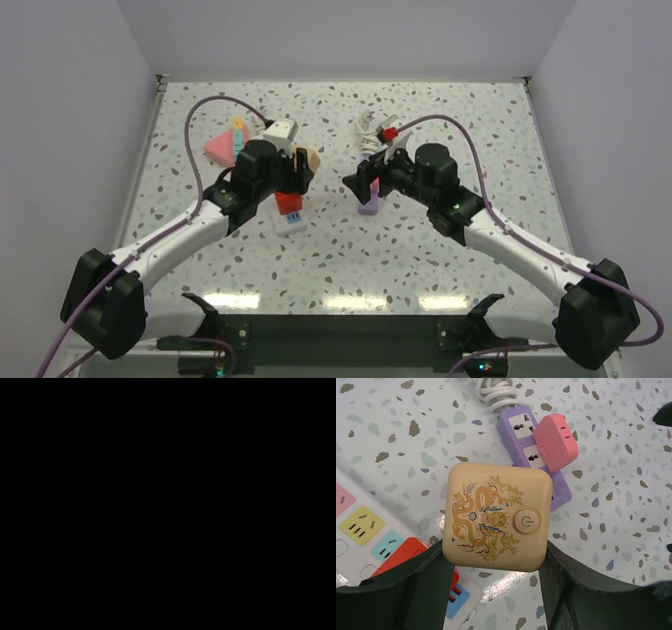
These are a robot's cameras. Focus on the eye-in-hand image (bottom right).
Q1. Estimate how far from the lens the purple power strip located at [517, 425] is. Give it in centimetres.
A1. 29.3 cm

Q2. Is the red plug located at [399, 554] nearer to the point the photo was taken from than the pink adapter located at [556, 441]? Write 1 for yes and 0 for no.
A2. 1

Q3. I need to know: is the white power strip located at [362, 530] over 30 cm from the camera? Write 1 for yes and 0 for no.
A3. 0

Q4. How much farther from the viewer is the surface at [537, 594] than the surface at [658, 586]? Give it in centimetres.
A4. 25.5 cm

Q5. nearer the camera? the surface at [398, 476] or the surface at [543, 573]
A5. The surface at [543, 573]

